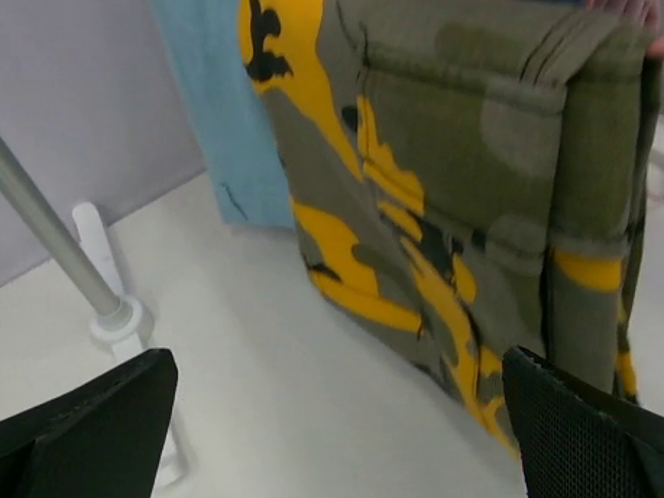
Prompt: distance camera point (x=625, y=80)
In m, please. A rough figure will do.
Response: The depth is 0.17m.

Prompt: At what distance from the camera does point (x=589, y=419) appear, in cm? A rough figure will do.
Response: Approximately 9cm.

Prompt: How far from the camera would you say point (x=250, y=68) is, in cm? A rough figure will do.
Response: I'd estimate 38cm.

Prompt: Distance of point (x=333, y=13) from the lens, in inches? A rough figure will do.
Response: It's 11in away.

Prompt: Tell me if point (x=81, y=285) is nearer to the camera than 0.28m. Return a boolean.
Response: False

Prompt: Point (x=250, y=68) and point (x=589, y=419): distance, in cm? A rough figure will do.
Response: Approximately 34cm.

